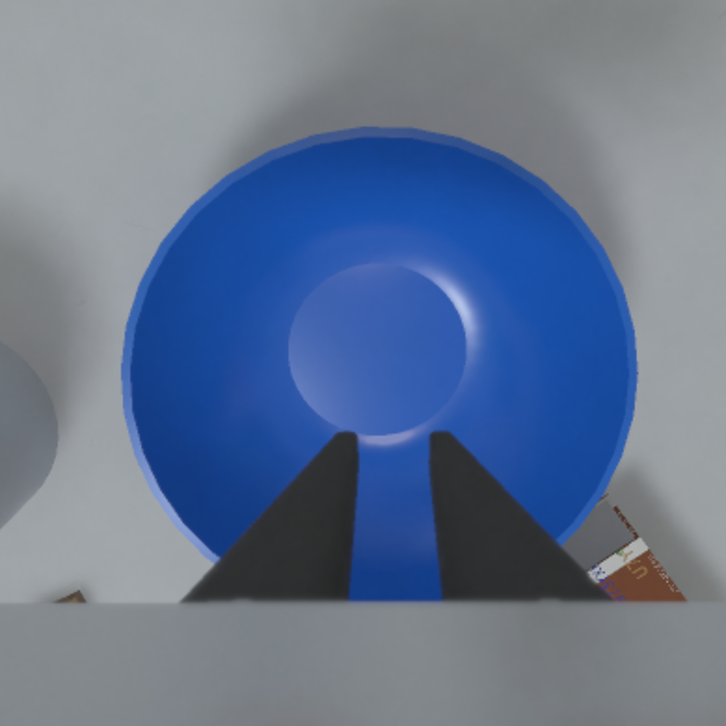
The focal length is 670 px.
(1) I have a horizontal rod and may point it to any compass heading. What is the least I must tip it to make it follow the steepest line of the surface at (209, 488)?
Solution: 61 deg
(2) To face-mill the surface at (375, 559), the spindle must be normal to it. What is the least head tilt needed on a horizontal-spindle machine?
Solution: 30 deg
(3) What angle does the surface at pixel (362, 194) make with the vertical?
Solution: 42 deg
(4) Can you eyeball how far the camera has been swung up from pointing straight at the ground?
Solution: 17 deg
